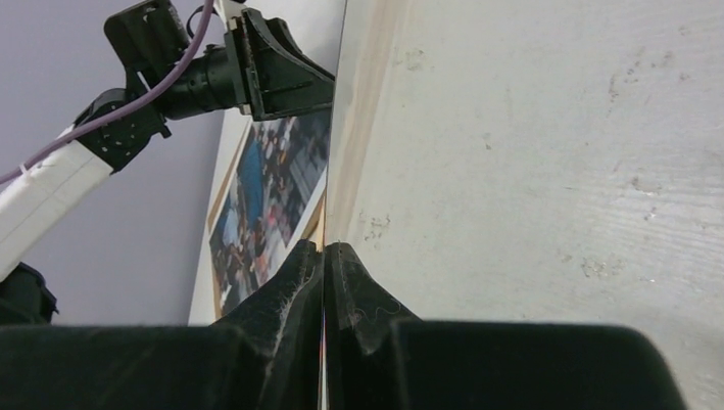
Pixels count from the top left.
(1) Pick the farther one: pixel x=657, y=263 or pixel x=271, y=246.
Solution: I'd go with pixel x=271, y=246.
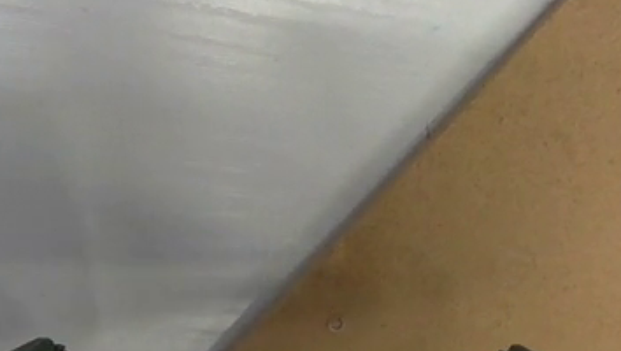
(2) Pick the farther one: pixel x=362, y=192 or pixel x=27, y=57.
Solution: I'd go with pixel x=362, y=192.
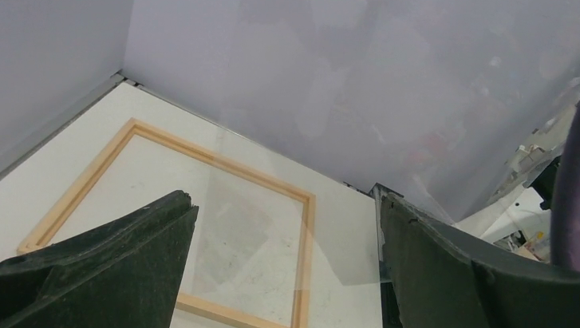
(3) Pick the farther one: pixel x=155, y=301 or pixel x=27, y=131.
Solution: I'd go with pixel x=27, y=131.
